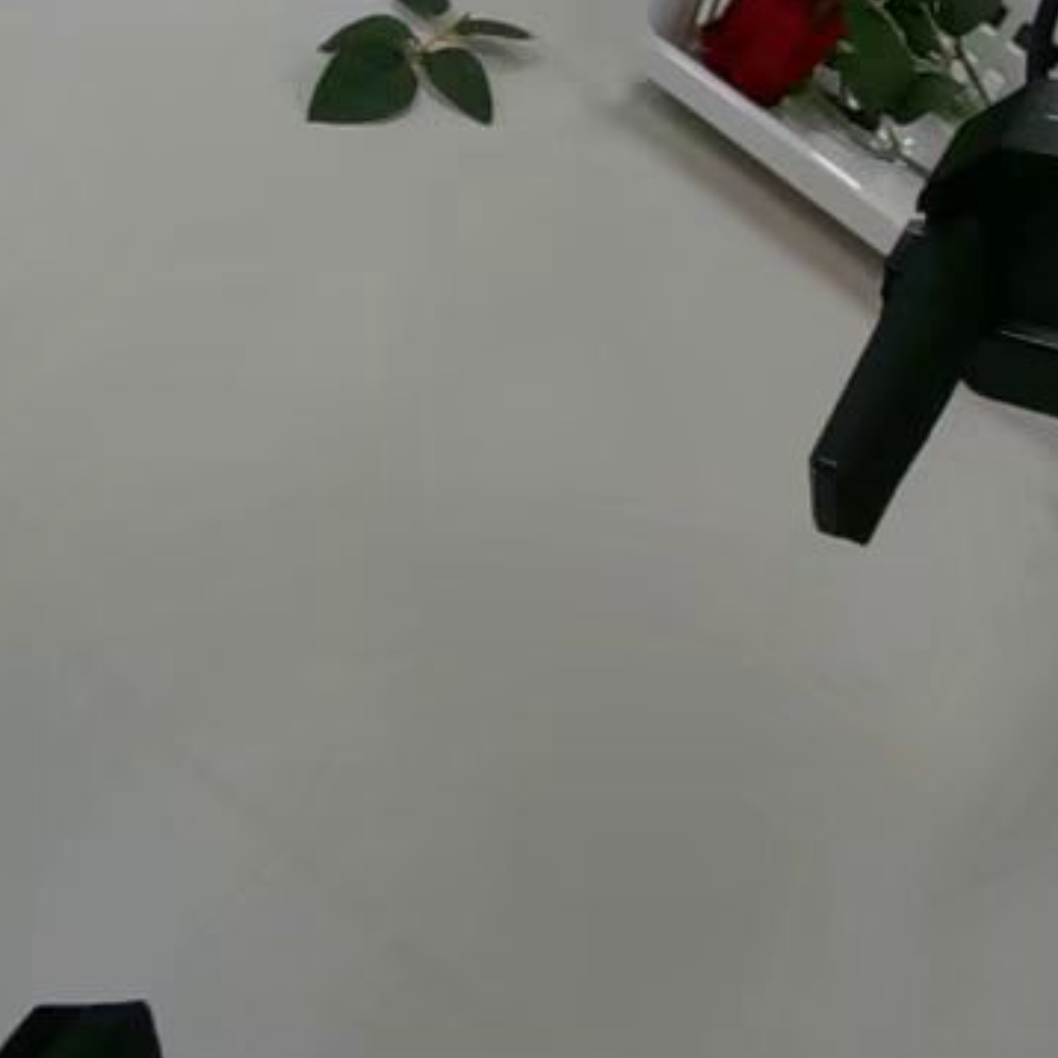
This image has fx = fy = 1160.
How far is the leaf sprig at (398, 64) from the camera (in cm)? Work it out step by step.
True span ≈ 9.1 cm
Opposite edges: (335, 34), (492, 109)
Span in the image = √((492 - 335)² + (109 - 34)²) = 174 px
Depth = focal length · true span / span in the image = 1160 · 9.1 / 174 = 60.7 cm
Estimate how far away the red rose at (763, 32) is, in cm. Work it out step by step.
True span ≈ 6.2 cm
Opposite edges: (732, 6), (811, 72)
Span in the image = √((811 - 732)² + (72 - 6)²) = 103 px
Depth = focal length · true span / span in the image = 1160 · 6.2 / 103 = 69.8 cm
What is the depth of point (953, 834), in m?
0.458
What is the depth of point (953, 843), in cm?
45.5
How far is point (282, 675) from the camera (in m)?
0.394
